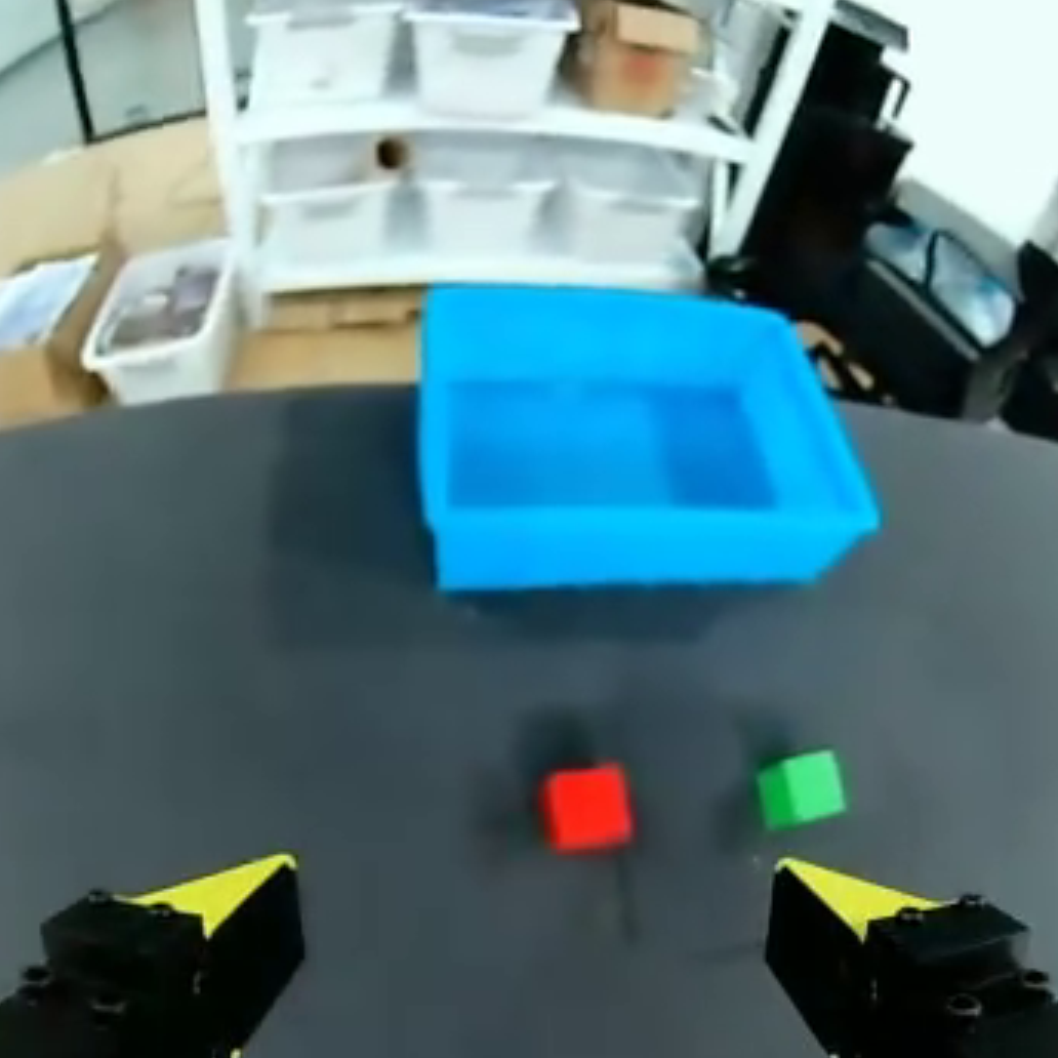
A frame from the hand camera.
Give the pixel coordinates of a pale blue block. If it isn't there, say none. none
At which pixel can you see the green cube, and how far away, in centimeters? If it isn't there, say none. 801,788, 28.0 cm
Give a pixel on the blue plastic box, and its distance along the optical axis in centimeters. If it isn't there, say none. 647,536, 29.7 cm
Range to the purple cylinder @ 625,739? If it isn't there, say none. none
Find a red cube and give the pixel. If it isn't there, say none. 592,810
